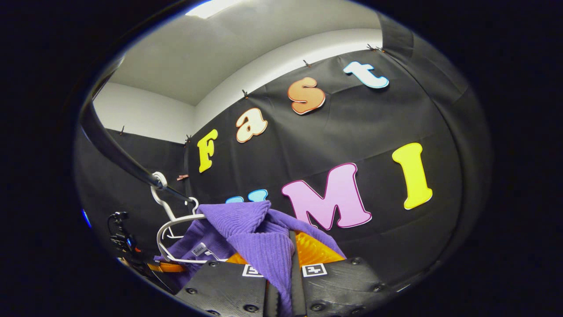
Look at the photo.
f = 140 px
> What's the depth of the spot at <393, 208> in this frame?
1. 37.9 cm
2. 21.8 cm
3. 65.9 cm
1.
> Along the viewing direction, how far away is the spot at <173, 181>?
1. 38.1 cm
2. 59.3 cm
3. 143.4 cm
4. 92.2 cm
4.
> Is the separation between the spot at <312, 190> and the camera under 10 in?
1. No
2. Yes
1.
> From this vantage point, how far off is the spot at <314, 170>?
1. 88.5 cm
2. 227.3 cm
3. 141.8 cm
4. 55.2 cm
4.
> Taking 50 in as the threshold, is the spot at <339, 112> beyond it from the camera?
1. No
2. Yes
1.
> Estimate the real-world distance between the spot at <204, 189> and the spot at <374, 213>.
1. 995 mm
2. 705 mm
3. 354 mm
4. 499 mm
1.
